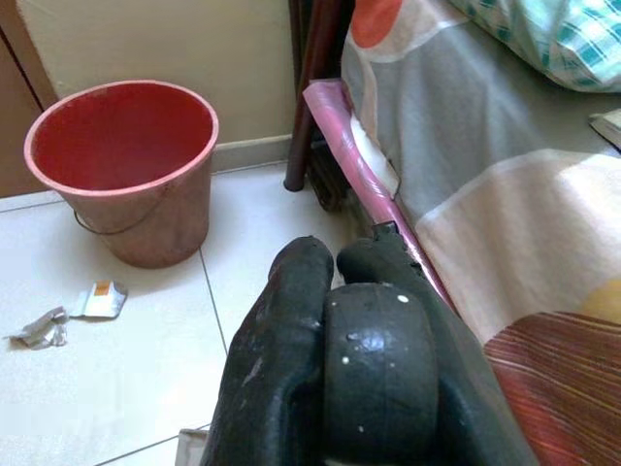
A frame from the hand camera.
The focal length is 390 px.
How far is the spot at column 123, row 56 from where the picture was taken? I'd estimate 71.0 cm.
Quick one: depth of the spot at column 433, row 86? Around 46.5 cm.
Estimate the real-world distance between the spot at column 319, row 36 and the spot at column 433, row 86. approx 28.1 cm
